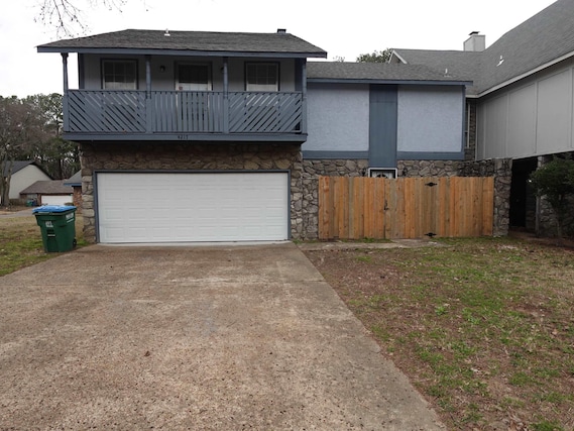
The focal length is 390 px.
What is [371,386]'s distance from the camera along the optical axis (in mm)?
3061

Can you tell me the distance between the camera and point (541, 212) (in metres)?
12.2

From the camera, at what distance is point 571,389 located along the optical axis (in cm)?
304

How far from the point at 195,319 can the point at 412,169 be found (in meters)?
10.0

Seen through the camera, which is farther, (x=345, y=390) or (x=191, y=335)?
(x=191, y=335)

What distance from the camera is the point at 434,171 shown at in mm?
12821

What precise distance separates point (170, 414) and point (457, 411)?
1.97m

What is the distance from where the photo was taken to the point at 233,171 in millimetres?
10543

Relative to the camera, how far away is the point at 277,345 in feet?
12.5

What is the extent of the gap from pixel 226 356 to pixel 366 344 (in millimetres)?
1372

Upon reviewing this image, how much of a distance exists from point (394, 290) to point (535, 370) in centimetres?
252

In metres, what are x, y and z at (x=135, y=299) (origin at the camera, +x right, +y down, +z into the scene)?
(-2.12, 1.17, 5.37)

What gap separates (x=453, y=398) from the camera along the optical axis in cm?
288

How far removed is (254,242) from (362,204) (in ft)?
10.4

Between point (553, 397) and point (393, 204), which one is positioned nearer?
point (553, 397)

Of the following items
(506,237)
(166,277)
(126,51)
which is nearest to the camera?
(166,277)

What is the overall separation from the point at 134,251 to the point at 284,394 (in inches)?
289

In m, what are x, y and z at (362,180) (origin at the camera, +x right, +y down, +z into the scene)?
(2.07, -0.97, 10.74)

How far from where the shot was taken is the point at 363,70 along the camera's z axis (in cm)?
1290

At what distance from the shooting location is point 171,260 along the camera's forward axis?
8.18 meters

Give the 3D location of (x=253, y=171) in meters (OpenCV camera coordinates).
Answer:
(-0.91, -1.21, 10.58)

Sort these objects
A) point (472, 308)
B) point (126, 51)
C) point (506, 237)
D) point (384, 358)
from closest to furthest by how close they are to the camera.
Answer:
point (384, 358) < point (472, 308) < point (126, 51) < point (506, 237)
